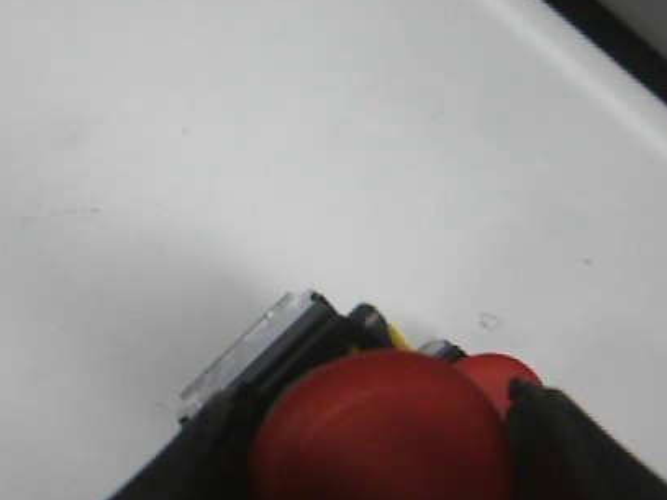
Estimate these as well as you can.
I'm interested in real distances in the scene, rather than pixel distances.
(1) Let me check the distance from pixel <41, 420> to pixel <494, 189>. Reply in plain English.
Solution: In the real scene, pixel <41, 420> and pixel <494, 189> are separated by 0.183 meters, point to point.
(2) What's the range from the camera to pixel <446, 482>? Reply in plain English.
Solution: The distance from the camera to pixel <446, 482> is 0.108 meters.
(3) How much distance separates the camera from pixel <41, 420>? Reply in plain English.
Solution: In camera coordinates, pixel <41, 420> has a depth of 0.275 meters.
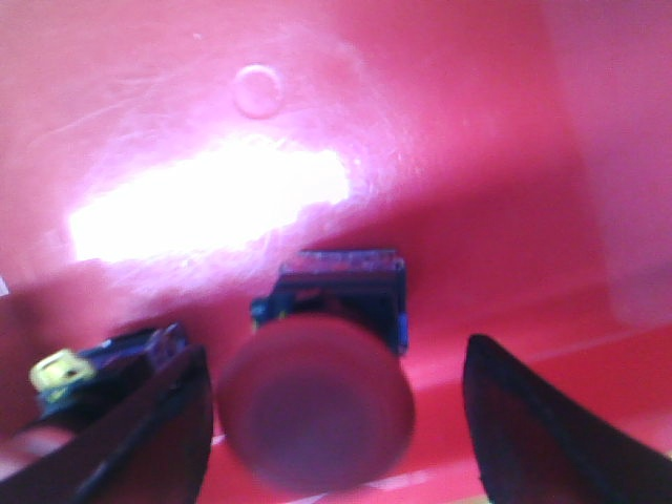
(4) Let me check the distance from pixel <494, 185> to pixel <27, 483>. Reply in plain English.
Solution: In the real scene, pixel <494, 185> and pixel <27, 483> are separated by 0.133 meters, point to point.
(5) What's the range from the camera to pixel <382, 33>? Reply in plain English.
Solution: The distance from the camera to pixel <382, 33> is 0.147 meters.
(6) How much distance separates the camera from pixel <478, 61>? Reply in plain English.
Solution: In camera coordinates, pixel <478, 61> has a depth of 0.146 meters.
